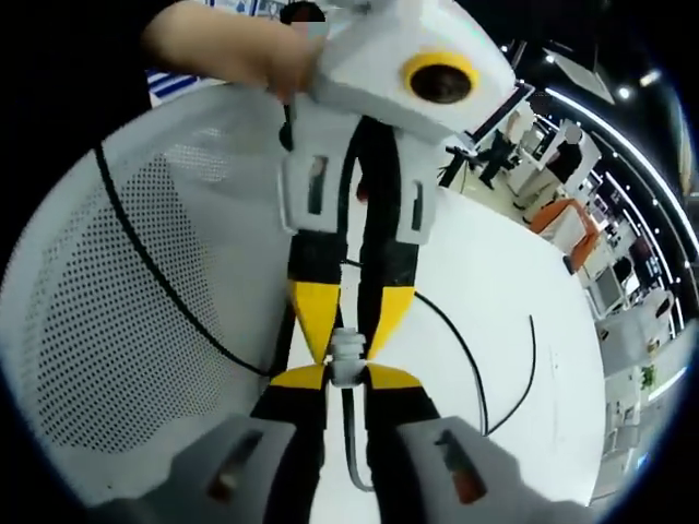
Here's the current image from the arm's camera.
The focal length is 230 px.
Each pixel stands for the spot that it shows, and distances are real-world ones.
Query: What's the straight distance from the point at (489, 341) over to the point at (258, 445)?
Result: approximately 39.8 cm
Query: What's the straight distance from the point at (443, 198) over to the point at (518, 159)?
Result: approximately 437.8 cm
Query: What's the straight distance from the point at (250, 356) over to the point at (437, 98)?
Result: approximately 27.0 cm
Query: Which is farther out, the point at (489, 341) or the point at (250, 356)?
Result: the point at (489, 341)
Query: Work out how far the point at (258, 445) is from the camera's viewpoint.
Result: approximately 4.6 cm
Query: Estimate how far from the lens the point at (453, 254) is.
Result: approximately 42.6 cm
